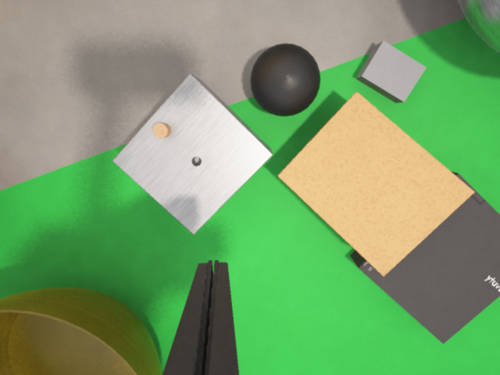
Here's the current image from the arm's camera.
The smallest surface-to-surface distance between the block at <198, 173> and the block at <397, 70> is 73 millimeters.
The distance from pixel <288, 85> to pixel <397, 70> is 77 millimeters.
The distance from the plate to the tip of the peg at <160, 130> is 8 millimeters.
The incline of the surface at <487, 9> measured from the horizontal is 84°.
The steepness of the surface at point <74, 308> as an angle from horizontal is 82°.
